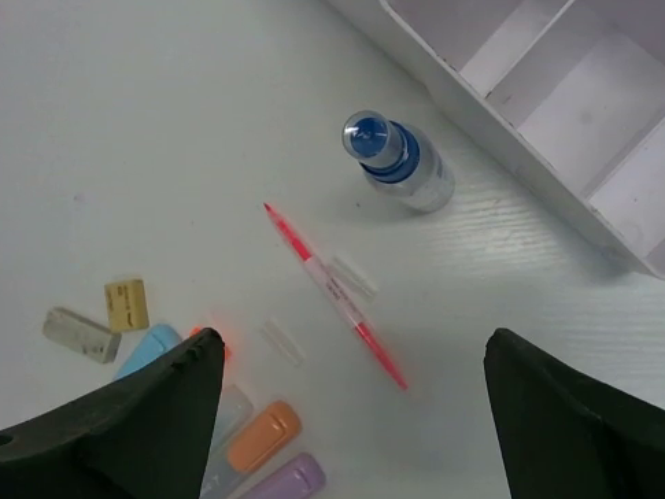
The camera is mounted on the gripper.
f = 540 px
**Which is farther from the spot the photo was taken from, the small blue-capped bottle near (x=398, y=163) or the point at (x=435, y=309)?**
the point at (x=435, y=309)

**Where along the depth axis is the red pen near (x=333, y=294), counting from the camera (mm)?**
312 mm

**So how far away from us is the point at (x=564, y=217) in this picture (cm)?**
26.5 cm

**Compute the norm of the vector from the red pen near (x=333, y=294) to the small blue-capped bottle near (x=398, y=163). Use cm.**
13.4 cm

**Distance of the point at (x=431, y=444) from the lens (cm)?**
29.5 cm

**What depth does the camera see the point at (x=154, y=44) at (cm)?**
35.9 cm

